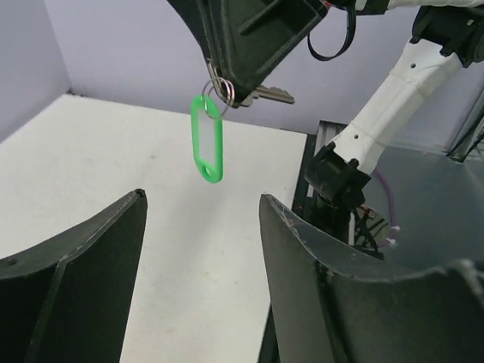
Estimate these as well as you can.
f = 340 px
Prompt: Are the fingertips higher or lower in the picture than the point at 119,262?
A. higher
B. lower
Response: A

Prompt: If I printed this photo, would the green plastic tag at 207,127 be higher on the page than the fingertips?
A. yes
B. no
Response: A

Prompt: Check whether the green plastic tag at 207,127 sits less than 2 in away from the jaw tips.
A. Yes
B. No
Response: A

